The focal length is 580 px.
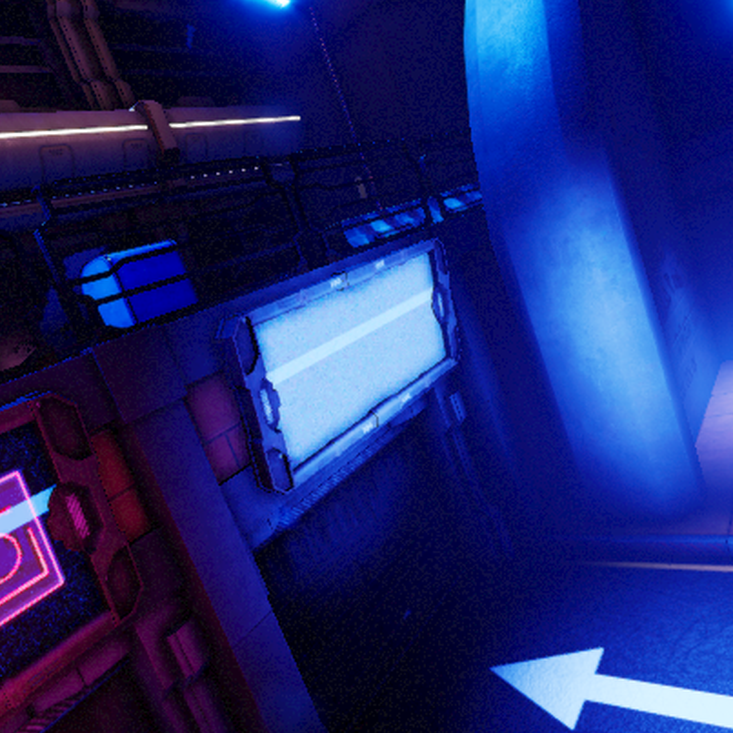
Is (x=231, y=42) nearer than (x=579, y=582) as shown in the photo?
No

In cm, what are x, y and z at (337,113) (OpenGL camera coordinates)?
(-82, 602, -1445)

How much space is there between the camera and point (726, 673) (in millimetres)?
5782

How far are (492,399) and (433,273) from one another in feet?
7.16

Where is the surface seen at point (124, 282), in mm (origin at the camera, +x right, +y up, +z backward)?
(-2253, 764, -5162)

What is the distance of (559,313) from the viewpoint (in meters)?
8.00

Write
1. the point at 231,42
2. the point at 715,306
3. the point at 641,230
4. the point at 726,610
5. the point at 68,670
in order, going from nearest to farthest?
the point at 68,670 < the point at 726,610 < the point at 641,230 < the point at 715,306 < the point at 231,42

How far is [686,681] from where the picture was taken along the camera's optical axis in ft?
19.1

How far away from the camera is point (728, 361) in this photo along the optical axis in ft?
43.2

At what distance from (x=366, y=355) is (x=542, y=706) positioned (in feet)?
12.9

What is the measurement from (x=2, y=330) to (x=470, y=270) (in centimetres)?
710

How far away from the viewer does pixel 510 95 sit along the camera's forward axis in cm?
802

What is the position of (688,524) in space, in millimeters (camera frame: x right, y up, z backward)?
(3986, -2044, -7943)

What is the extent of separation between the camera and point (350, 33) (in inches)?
538

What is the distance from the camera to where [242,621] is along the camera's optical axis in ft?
14.4

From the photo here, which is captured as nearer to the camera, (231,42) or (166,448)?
(166,448)

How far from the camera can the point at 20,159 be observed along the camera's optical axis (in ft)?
29.2

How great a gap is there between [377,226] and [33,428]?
6.46 meters

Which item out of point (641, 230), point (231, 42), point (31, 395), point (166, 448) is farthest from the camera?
point (231, 42)

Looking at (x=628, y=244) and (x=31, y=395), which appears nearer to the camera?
(x=31, y=395)

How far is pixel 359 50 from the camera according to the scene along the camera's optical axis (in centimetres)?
1369

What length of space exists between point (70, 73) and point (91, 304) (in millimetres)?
9439

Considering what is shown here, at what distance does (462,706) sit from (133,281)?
5.56 meters
